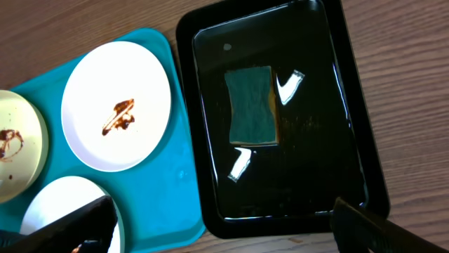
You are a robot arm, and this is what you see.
1. Would you need to add to the blue tray at column 153, row 189's x-coordinate to reach the centre's x? Format: JSON
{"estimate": "yes"}
2. With columns numbered from the left edge, is the column shift that would bring the blue tray at column 153, row 189 to the centre negative or positive? Format: JSON
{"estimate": "positive"}
